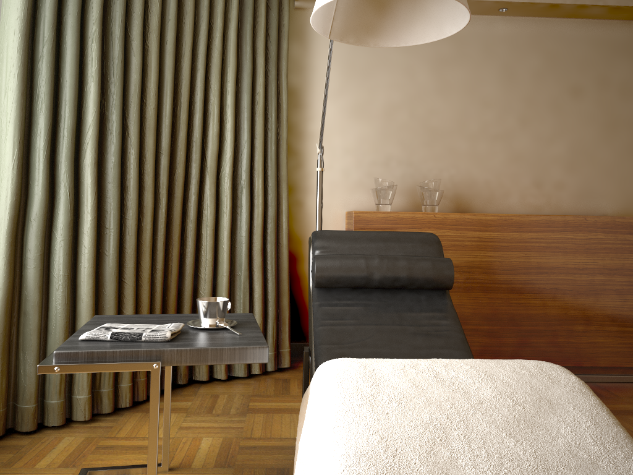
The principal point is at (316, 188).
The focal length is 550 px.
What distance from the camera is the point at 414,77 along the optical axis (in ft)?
11.3

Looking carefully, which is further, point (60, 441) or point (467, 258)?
point (467, 258)

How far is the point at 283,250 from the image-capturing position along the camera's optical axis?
10.1 ft

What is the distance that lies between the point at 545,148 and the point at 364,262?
1882 millimetres

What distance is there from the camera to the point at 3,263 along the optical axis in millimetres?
2048

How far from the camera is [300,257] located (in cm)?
334

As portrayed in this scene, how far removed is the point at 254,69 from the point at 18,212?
1447 millimetres

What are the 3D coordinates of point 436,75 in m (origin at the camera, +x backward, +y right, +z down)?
(-3.44, 0.75, -0.71)

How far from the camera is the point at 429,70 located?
345 cm

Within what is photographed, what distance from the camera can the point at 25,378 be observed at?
6.86 feet

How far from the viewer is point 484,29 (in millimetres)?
3476

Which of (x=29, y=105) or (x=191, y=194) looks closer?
(x=29, y=105)

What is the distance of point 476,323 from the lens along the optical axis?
2925mm

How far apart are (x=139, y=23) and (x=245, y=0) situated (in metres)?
0.72

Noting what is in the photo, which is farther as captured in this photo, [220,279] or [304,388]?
[220,279]

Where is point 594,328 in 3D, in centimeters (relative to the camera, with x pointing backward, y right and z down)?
(-295, 151, 76)

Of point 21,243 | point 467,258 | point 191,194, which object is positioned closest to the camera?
point 21,243

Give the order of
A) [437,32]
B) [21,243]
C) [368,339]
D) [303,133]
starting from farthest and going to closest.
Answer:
[303,133], [21,243], [368,339], [437,32]

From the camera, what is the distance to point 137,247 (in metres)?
2.49

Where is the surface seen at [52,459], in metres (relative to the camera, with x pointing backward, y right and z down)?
(-1.88, -0.91, 0.94)

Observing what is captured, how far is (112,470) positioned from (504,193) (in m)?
2.62

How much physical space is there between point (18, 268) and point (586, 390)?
79.1 inches

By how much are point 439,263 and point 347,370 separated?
105 centimetres
